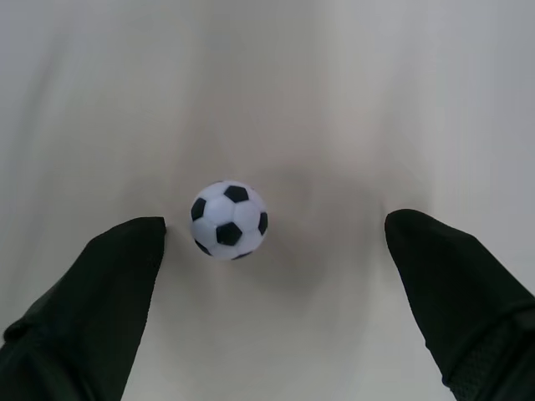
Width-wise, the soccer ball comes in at 2.1 cm.
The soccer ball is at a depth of 8.7 cm.
